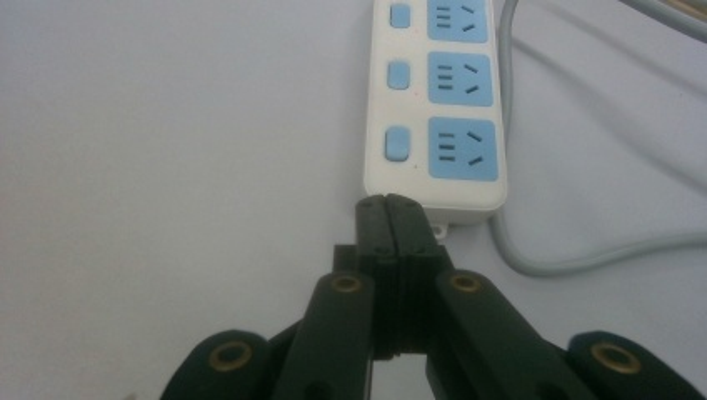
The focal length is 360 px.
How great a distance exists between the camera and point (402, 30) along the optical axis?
207mm

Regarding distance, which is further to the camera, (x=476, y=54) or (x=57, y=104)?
(x=57, y=104)

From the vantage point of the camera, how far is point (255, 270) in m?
0.19

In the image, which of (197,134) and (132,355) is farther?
(197,134)

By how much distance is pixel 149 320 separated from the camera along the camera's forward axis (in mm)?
182

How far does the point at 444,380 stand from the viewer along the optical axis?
0.224 ft

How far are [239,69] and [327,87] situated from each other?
5.9 centimetres

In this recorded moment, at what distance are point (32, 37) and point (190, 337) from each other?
227 millimetres

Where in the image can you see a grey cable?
[577, 265]

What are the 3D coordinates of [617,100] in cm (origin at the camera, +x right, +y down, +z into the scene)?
(16.7, -6.2, 22.7)

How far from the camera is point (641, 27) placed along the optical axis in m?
0.25

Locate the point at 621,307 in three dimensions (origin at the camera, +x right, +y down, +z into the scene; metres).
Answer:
(0.138, 0.056, 0.185)

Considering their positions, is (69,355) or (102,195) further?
(102,195)

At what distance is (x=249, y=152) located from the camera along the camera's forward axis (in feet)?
0.70

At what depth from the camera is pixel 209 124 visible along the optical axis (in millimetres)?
219

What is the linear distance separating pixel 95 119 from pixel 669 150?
13.67 inches

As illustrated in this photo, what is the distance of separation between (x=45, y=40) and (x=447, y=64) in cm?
26.0

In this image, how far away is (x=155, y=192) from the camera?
20.4 centimetres
